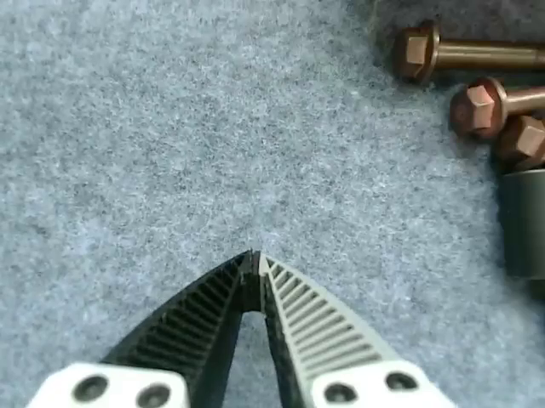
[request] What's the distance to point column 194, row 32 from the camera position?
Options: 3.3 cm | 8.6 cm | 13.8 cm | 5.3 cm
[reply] 13.8 cm
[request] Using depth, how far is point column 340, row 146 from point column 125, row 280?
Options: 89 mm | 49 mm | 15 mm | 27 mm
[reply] 89 mm
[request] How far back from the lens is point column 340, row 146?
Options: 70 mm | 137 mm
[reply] 137 mm
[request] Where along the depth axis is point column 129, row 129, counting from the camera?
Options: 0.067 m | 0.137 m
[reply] 0.137 m
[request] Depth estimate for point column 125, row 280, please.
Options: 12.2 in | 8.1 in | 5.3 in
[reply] 5.3 in
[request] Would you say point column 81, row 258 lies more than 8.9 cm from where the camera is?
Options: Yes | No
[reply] Yes
